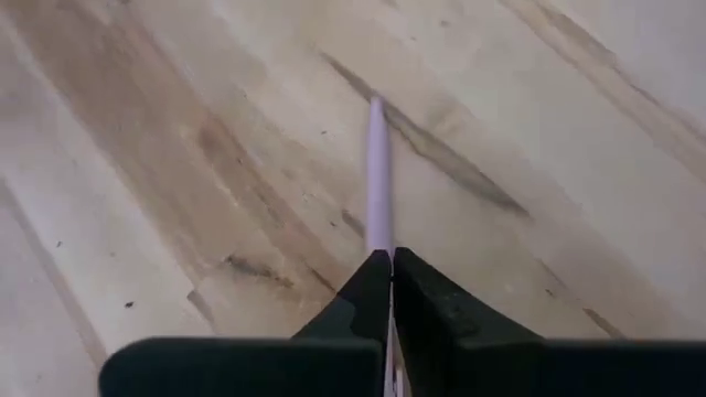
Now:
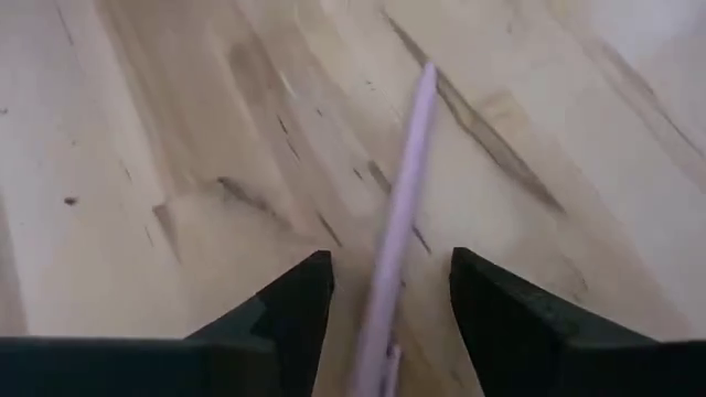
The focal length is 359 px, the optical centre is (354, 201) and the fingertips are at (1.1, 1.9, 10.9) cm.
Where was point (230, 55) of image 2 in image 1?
[199, 141]
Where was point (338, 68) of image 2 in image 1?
[292, 125]
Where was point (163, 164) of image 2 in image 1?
[182, 258]
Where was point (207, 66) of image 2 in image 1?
[185, 157]
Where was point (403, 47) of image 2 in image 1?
[346, 85]
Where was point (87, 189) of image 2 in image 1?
[137, 291]
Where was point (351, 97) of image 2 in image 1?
[310, 150]
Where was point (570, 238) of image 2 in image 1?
[541, 241]
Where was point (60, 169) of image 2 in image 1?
[113, 281]
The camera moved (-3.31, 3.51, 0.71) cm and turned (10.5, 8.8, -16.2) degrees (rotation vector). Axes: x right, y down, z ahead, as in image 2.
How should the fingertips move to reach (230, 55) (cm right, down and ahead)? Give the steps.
Match in image 1: (199, 141)
Lens distortion: small
With the camera's turn undone = (199, 141) rotated by (-10.5, -8.8, 16.2) degrees = (150, 154)
Shift in y = 154 - 55 = 99 px
Pixels from centre = 154 - 201 = -47 px
Depth = (focal length * move down - pixels from centre * move ahead) / shift = (359 * 3.51 - (-47) * 0.71) / 99 = (1260.09 - (-33.37)) / 99 = 1293.46 / 99 = 13.1 cm
Right of the camera = (x - centre x) * depth / focal length = (230 - 354) * 13.1 / 359 = -4.5 cm
Down from the camera = (y - centre y) * depth / focal length = (55 - 201) * 13.1 / 359 = -5.3 cm
Offset = (right, down, depth) - fingertips = (-4.5, -5.3, 13.1) - (1.1, 1.9, 10.9) = (-5.6, -7.2, 2.2) cm
If I closed now, would that point be between the fingertips? no
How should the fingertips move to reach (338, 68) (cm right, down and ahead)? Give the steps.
Match in image 1: (292, 125)
Lens distortion: small
With the camera's turn undone = (292, 125) rotated by (-10.5, -8.8, 16.2) degrees = (251, 168)
Shift in y = 168 - 68 = 100 px
Pixels from centre = 168 - 201 = -33 px
Depth = (focal length * move down - pixels from centre * move ahead) / shift = (359 * 3.51 - (-33) * 0.71) / 100 = (1260.09 - (-23.43)) / 100 = 1283.52 / 100 = 12.8 cm
Right of the camera = (x - centre x) * depth / focal length = (338 - 354) * 12.8 / 359 = -0.6 cm
Down from the camera = (y - centre y) * depth / focal length = (68 - 201) * 12.8 / 359 = -4.7 cm
Offset = (right, down, depth) - fingertips = (-0.6, -4.7, 12.8) - (1.1, 1.9, 10.9) = (-1.7, -6.6, 1.9) cm
If I closed now, would that point be between the fingertips? no
